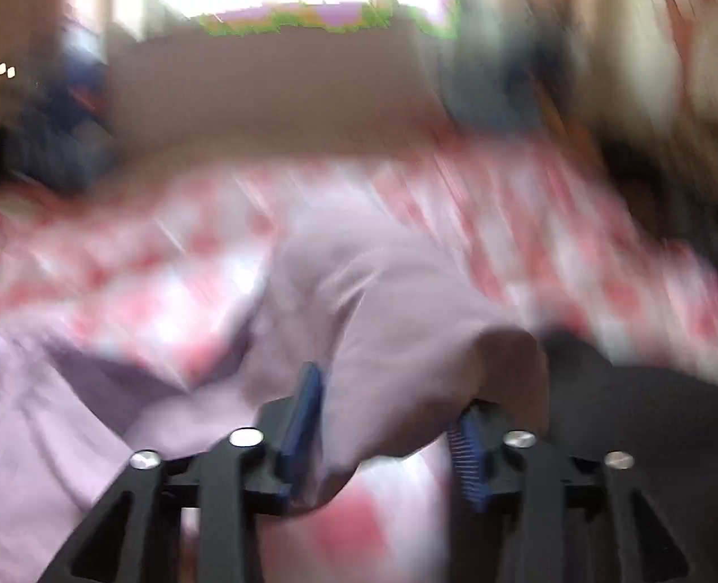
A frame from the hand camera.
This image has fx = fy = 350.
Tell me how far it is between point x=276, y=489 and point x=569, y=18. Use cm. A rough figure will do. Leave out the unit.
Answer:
136
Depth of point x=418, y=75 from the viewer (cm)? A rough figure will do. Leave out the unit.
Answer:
80
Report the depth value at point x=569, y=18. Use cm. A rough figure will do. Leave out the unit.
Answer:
72
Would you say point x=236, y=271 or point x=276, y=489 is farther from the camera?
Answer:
point x=236, y=271
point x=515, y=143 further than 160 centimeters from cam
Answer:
no
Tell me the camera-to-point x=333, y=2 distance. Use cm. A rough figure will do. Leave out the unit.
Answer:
67
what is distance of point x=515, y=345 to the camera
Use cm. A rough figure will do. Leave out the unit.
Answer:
10
